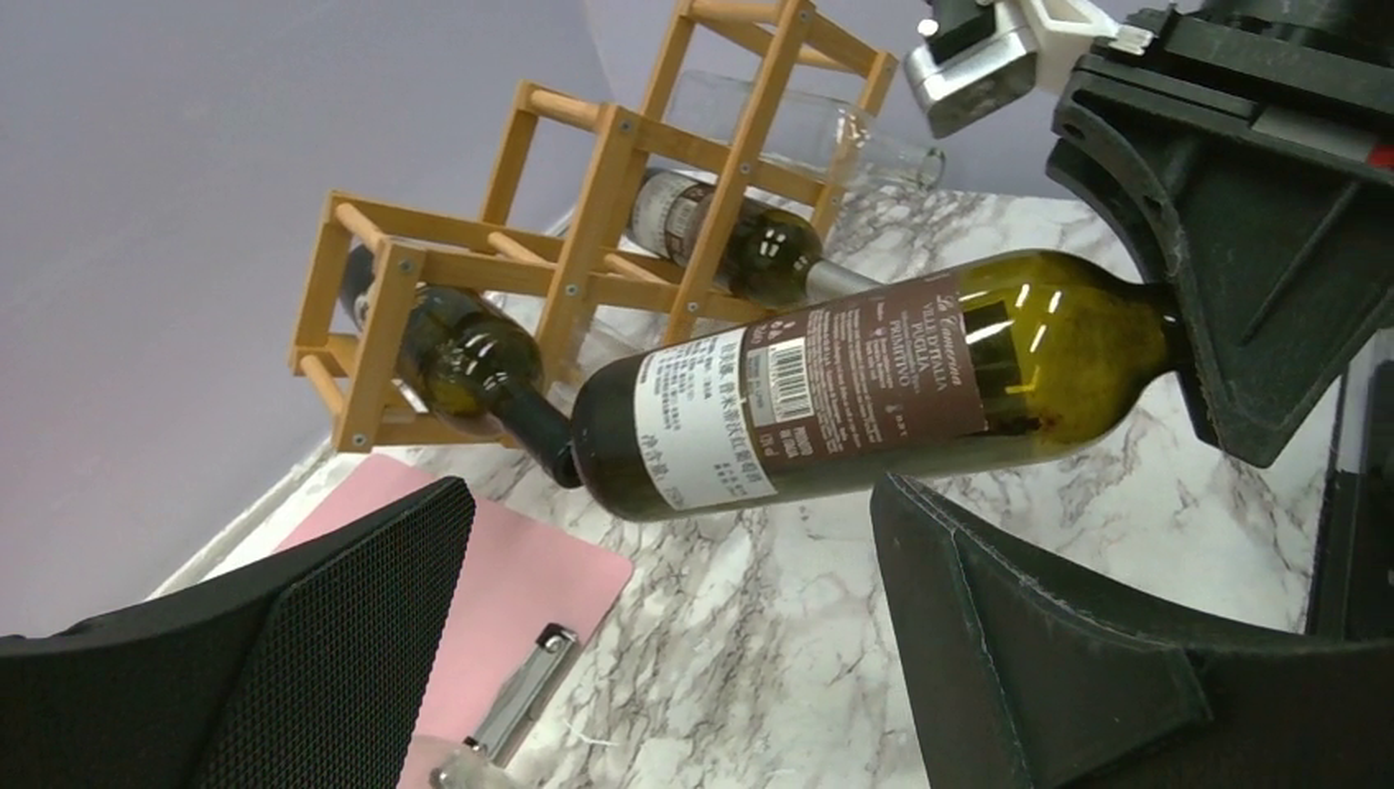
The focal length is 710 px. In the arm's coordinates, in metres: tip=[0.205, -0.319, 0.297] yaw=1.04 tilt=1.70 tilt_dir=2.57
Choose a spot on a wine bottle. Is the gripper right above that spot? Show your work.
Wine bottle: at (965, 370)
Where the gripper would land: below the picture
Offset right in the picture: about 0.080 m
Offset up in the picture: about 0.073 m
Picture right, in the arm's axes = (cos(yaw), sin(yaw)) = (cos(1.04), sin(1.04)) = (0.506, 0.862)
Picture up, in the arm's axes = (-sin(yaw), cos(yaw)) = (-0.862, 0.506)
Move = offset right * picture right + offset up * picture up = 0.080 * (0.506, 0.862) + 0.073 * (-0.862, 0.506) = (-0.022, 0.106) m
Goal = tip + move = (0.205, -0.319) + (-0.022, 0.106) = (0.183, -0.213) m
Length of the move = sqrt((-0.022)^2 + 0.106^2) = 0.108 m
Lined up (within 0.02 m)? 0.108 >= 0.02, so no
